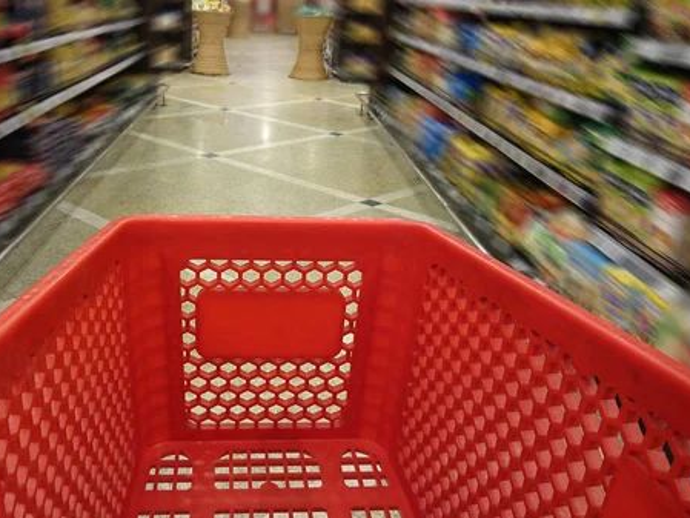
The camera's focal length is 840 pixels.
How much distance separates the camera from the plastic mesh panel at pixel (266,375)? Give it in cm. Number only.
155.1
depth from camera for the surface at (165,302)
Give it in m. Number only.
1.500
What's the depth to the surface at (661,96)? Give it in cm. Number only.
199.2
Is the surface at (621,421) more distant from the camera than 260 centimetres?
No.
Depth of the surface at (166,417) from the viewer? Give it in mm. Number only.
1591
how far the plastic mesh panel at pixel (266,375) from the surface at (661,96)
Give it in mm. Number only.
1189
